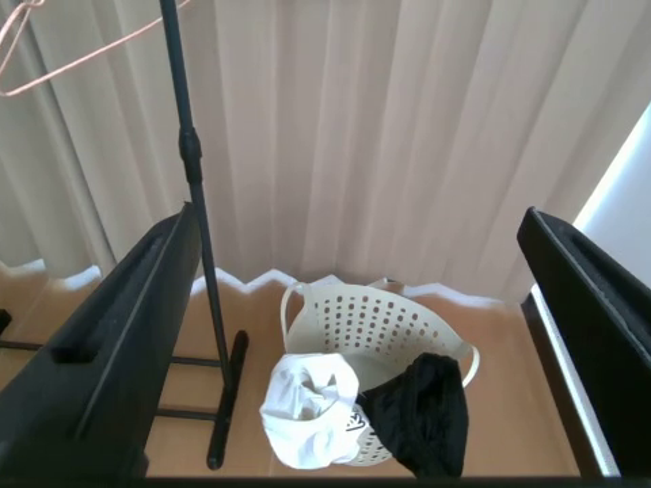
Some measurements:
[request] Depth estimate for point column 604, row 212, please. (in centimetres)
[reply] 117.5 cm
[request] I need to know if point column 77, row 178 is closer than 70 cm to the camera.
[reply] no
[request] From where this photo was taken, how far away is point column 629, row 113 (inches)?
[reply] 40.7 in
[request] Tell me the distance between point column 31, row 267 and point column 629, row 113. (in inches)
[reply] 73.5 in
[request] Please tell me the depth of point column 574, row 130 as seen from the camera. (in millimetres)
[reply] 1093 mm
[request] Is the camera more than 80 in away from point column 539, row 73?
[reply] no
